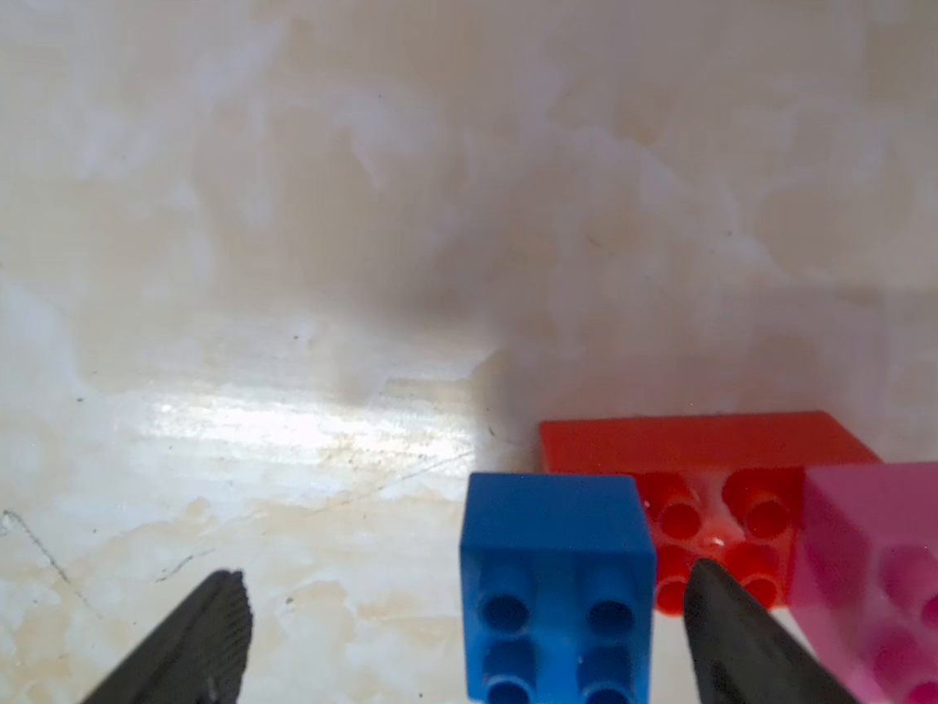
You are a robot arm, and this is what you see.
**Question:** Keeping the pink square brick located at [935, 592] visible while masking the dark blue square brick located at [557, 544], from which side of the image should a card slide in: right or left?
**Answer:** left

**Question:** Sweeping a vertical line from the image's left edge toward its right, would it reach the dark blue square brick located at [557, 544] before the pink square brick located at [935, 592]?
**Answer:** yes

